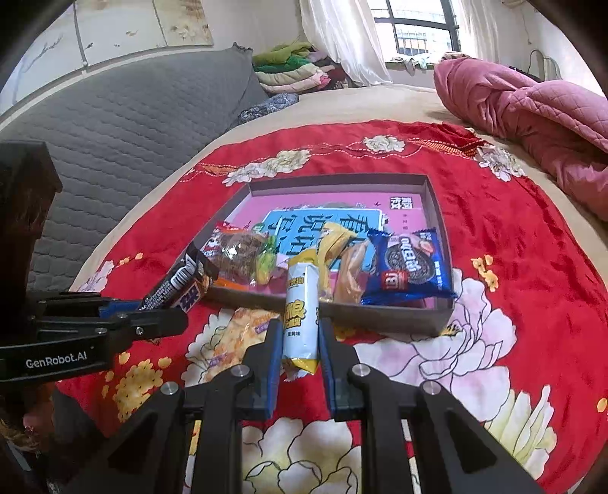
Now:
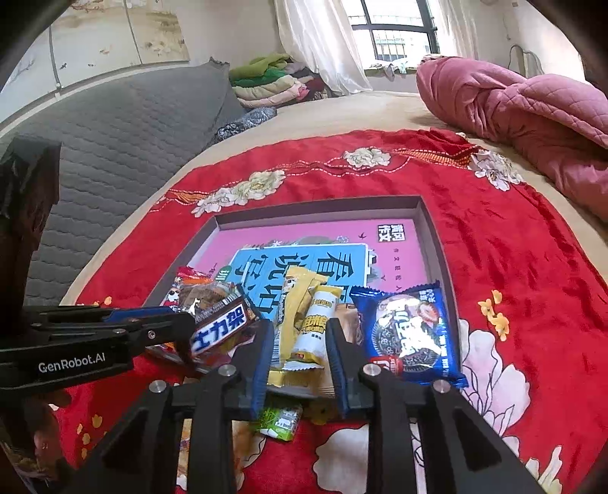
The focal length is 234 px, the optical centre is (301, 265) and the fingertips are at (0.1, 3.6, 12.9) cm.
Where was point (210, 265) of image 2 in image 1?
[244, 222]
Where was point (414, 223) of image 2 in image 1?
[421, 197]
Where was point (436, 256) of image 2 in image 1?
[436, 219]
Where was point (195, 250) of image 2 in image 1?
[230, 211]
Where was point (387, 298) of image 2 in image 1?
[396, 235]
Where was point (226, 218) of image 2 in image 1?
[258, 186]
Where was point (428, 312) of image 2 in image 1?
[426, 246]
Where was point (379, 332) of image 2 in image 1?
[390, 255]
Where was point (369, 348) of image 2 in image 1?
[382, 265]
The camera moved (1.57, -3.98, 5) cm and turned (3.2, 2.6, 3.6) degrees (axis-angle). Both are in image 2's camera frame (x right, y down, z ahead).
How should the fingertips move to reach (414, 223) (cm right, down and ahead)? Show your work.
Match in image 1: (421, 197)
Lens distortion: too large to triangulate
Depth ≈ 25.0 cm
Right of the camera ≈ 13.3 cm
Down from the camera ≈ -5.0 cm
Offset = (right, down, depth) - fingertips = (13.3, -5.0, 25.0) - (0.1, 3.6, 12.9) = (13.2, -8.6, 12.1) cm
If I closed now, would that point be between the fingertips? no
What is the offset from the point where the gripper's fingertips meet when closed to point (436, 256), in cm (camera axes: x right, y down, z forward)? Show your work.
Match in image 1: (436, 219)
Lens distortion: too large to triangulate
Depth ≈ 18.7 cm
Right of the camera ≈ 12.2 cm
Down from the camera ≈ -0.8 cm
Offset = (right, down, depth) - fingertips = (12.2, -0.8, 18.7) - (0.1, 3.6, 12.9) = (12.1, -4.4, 5.8) cm
If I closed now, would that point be between the fingertips? no
